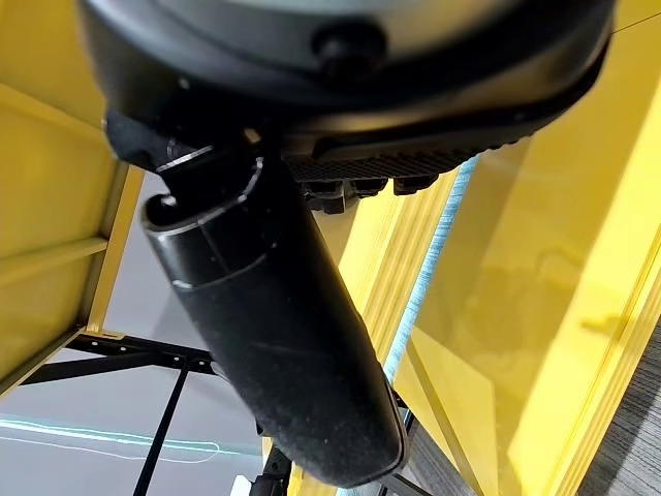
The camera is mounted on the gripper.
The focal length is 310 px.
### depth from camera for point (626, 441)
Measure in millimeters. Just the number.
529

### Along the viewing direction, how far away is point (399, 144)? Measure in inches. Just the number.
2.5

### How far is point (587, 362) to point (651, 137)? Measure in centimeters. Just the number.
33.9

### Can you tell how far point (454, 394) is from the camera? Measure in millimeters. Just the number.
646

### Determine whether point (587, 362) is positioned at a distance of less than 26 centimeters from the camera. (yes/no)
no

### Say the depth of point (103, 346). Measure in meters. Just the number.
0.663

